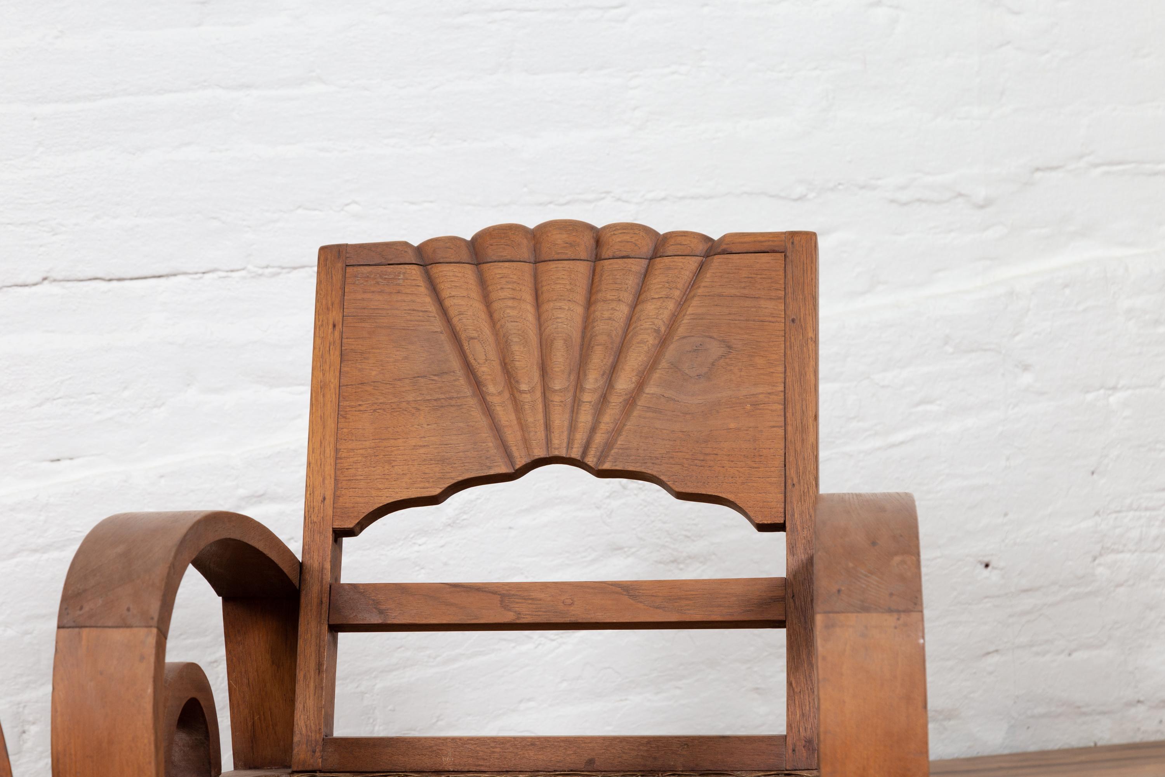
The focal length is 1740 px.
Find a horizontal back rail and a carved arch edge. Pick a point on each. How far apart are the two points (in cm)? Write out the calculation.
Horizontal back rail: pixel (559, 606), depth ≈ 172.8 cm
Carved arch edge: pixel (536, 466), depth ≈ 179.1 cm
Difference in the image plane ≈ 13.8 cm
Depth difference = 179.1 - 172.8 = 6.3 cm
Straight-line distance = √(difference in the image plane² + depth difference²) = √(13.8² + 6.3²) = 15.2 cm
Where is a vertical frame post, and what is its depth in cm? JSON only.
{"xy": [319, 524], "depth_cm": 176.7}
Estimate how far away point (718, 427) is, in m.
1.761
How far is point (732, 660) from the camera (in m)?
2.341
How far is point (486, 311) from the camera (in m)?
1.849
